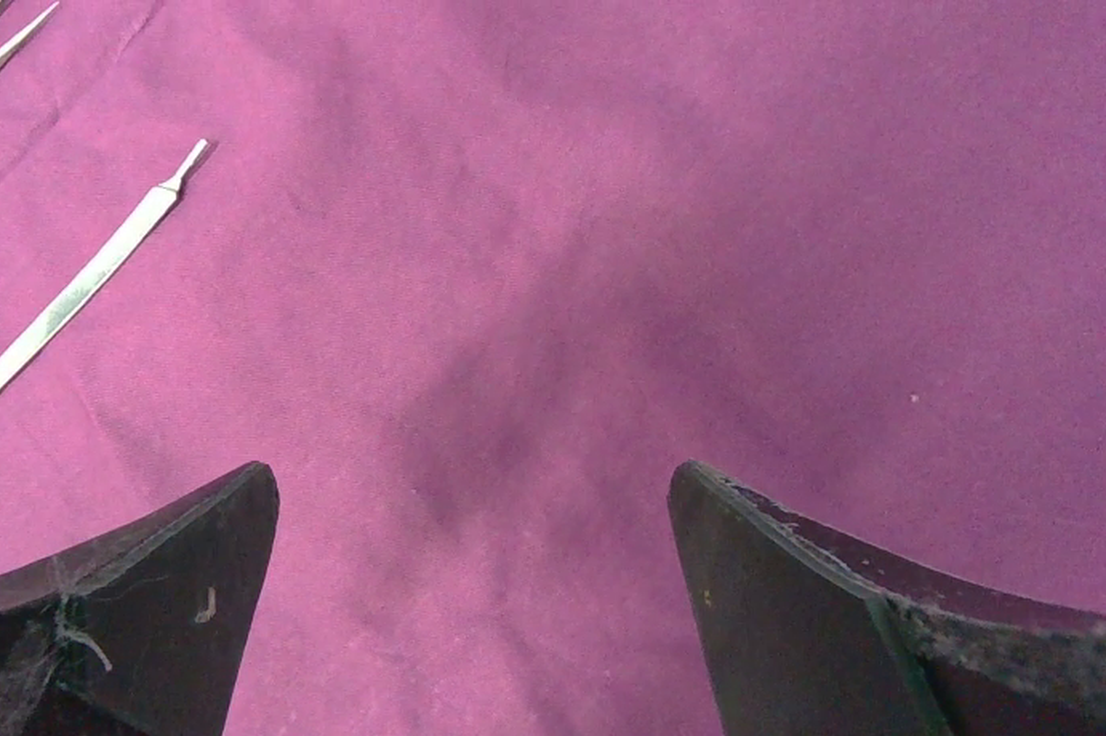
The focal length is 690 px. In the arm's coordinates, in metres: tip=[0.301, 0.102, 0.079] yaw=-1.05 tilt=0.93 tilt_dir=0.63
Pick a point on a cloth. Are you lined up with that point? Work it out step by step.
Cloth: pixel (580, 244)
Where the gripper would land if lowered vertically: (510, 460)
Gap right in the picture: about 0.023 m
Gap up in the picture: about 0.069 m
Picture right, in the arm's axes = (cos(yaw), sin(yaw)) = (cos(-1.05), sin(-1.05)) = (0.498, -0.867)
Picture up, in the arm's axes = (-sin(yaw), cos(yaw)) = (0.867, 0.498)
Move = gap right * picture right + gap up * picture up = 0.023 * (0.498, -0.867) + 0.069 * (0.867, 0.498) = (0.071, 0.014) m
New position = tip + move = (0.301, 0.102) + (0.071, 0.014) = (0.372, 0.116) m
Length of the move = sqrt(0.071^2 + 0.014^2) = 0.072 m
Lined up (within 0.02 m)? 0.072 >= 0.02, so no
